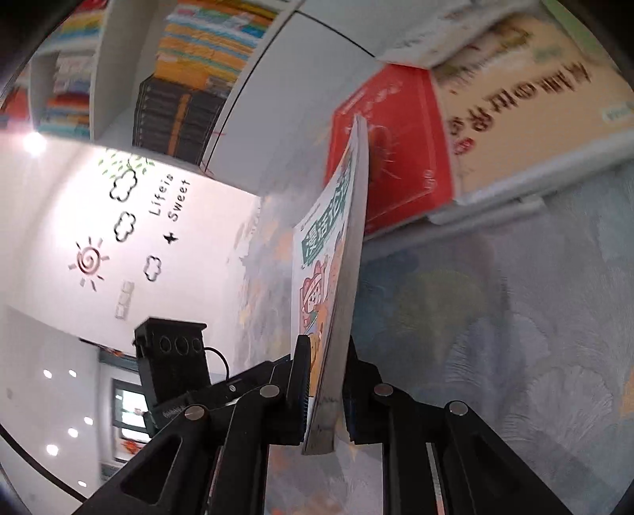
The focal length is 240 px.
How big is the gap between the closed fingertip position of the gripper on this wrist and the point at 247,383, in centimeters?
7.2

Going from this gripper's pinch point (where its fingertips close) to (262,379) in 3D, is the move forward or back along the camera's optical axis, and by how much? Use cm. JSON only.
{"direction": "forward", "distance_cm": 3.2}

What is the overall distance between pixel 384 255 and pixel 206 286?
1.622 meters

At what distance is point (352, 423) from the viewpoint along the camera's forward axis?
0.068 metres

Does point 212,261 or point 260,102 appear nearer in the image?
point 260,102

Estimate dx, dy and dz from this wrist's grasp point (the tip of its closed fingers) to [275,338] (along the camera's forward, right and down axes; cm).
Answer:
(14.3, -5.2, 3.1)

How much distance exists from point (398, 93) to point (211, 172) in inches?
21.75

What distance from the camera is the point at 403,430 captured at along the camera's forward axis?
5.6 cm

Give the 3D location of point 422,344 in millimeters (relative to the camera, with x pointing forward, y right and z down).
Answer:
(122, 56, 36)

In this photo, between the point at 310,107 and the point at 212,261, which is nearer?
the point at 310,107

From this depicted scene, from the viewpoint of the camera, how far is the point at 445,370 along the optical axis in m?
0.105

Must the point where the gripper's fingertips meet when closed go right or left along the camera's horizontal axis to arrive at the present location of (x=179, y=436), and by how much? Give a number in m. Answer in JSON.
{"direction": "left", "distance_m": 0.042}

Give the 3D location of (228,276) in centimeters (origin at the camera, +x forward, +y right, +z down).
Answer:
(64.3, -25.1, -0.8)

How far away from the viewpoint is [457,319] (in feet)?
0.354

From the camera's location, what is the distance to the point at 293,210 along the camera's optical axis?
33.0 centimetres

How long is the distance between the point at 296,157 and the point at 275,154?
140 mm

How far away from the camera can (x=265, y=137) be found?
1.572ft

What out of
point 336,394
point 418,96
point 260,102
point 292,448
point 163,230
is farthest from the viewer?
point 163,230

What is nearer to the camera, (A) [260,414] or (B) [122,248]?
(A) [260,414]

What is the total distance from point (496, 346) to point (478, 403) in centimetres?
2.8

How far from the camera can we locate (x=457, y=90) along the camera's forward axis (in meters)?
0.106

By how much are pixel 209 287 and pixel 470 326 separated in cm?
169.1

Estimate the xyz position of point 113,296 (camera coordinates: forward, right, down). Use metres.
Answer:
(1.146, -1.314, 0.108)

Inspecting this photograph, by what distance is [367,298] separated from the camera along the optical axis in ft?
0.551

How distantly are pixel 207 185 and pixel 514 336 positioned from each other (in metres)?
2.145

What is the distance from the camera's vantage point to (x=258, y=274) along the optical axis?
0.377 m

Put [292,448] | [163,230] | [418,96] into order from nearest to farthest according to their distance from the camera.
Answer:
[418,96] < [292,448] < [163,230]
